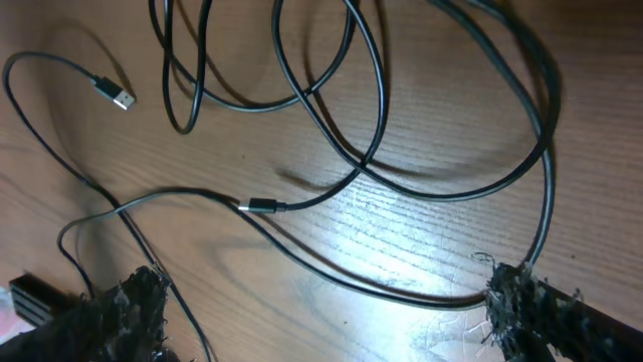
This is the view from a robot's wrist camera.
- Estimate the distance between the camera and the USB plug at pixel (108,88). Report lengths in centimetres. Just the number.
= 27.7
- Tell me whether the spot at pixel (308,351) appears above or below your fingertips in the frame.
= below
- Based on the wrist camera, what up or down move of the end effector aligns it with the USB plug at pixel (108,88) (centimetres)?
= 2.6 up
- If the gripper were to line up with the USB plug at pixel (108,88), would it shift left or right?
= left
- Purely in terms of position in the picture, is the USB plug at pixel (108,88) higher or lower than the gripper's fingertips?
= higher
